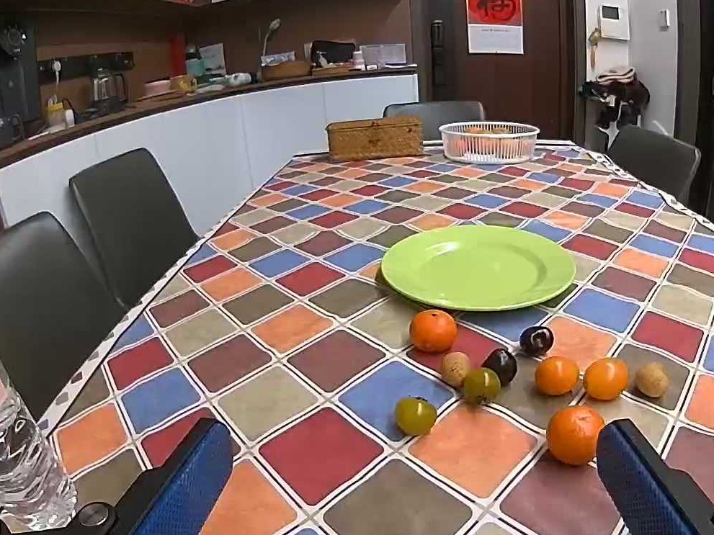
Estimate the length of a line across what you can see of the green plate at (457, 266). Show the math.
Physical span ≈ 21.8 cm
Opposite edges: (381, 267), (575, 267)
Span in the image = 575 − 381 = 194 px
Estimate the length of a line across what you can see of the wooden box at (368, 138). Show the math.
Physical span ≈ 24.6 cm
Opposite edges: (328, 141), (421, 135)
Span in the image = √((421 − 328)² + (141 − 135)²) = 93 px
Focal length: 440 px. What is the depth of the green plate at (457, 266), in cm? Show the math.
Depth = focal length × physical span / span in the image = 440 × 21.8 / 194 = 49.4 cm
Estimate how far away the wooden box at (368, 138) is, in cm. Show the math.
Depth = focal length × physical span / span in the image = 440 × 24.6 / 93 = 116.4 cm
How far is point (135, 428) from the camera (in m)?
0.304
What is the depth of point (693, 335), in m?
0.377
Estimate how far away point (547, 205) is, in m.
0.733
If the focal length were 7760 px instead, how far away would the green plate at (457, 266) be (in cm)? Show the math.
Depth = focal length × physical span / span in the image = 7760 × 21.8 / 194 = 872.0 cm
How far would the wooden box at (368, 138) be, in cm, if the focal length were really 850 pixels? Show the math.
Depth = focal length × physical span / span in the image = 850 × 24.6 / 93 = 224.8 cm
